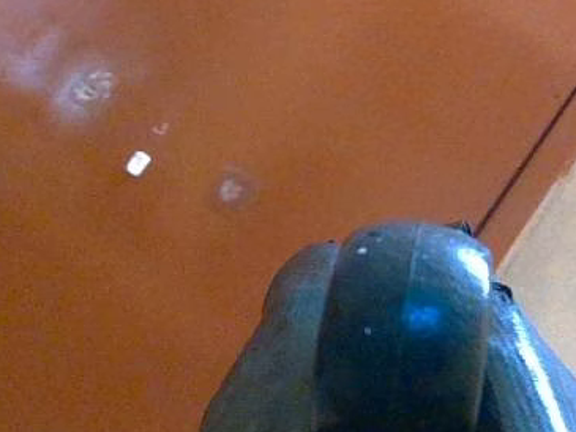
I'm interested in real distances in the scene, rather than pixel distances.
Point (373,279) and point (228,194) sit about 0.697m from each other.
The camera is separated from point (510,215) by 0.652m.
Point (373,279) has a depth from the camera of 0.062m.
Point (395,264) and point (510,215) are 0.630m apart.
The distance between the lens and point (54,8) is 0.872m.
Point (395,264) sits 0.063m from the camera.
